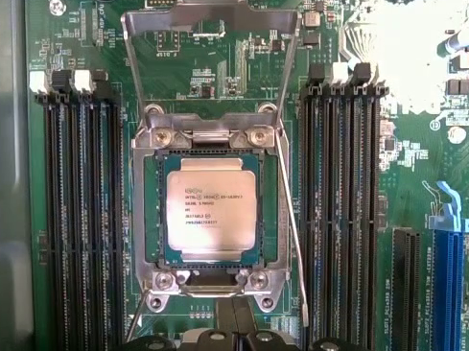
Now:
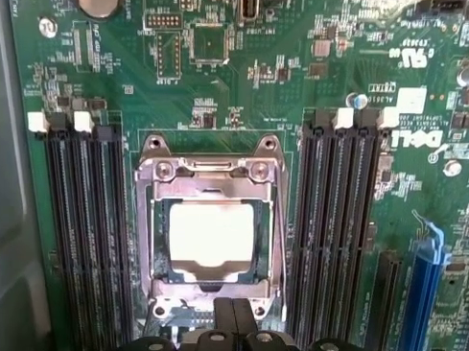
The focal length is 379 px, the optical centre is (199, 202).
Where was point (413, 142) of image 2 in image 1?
[413, 109]
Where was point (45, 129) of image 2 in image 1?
[45, 90]
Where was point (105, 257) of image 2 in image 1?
[97, 237]
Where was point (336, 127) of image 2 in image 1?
[332, 84]
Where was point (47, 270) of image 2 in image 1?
[34, 256]
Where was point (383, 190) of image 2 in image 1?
[388, 159]
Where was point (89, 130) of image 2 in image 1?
[89, 90]
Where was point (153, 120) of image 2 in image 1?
[153, 91]
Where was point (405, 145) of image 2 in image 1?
[404, 112]
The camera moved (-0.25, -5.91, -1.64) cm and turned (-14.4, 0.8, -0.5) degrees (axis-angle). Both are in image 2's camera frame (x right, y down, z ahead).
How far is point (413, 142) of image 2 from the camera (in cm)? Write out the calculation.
Same point in image 1: (413, 109)
Lens distortion: small
Corrected for the turn = (413, 109) rotated by (14.4, -0.8, 0.5) degrees = (428, 2)
Shift in y = 2 - 142 = -140 px
Pixels from centre = 2 - 202 = -200 px
Depth = (focal length * move down - pixels from centre * move ahead) / shift = (379 * (-5.91) - (-200) * (-1.64)) / (-140) = (-2239.89 - 328) / (-140) = -2567.89 / (-140) = 18.3 cm
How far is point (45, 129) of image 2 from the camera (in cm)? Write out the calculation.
Same point in image 1: (45, 90)
Lens distortion: small
Corrected for the turn = (45, 90) rotated by (14.4, -0.8, 0.5) degrees = (22, -27)
Shift in y = -27 - 129 = -156 px
Pixels from centre = -27 - 202 = -229 px
Depth = (focal length * move down - pixels from centre * move ahead) / shift = (379 * (-5.91) - (-229) * (-1.64)) / (-156) = (-2239.89 - 375.56) / (-156) = -2615.45 / (-156) = 16.8 cm
